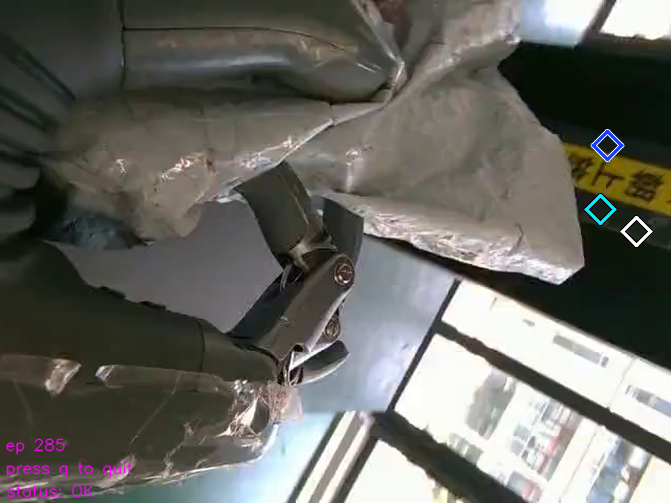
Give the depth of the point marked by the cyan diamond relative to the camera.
About 23.7 cm.

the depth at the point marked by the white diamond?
About 22.7 cm.

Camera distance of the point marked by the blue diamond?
About 24.2 cm.

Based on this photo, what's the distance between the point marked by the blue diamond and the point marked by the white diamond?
About 4.9 cm.

